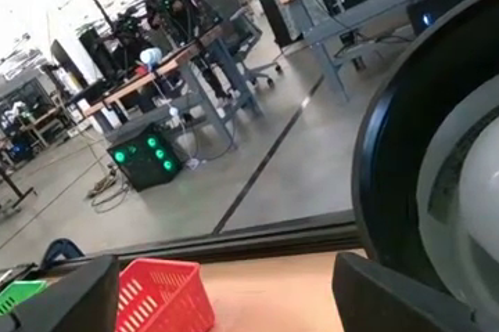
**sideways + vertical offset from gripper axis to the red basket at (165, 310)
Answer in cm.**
3.0 centimeters left, 15.8 centimeters down

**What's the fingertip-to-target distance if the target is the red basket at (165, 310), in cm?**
26.6 centimeters

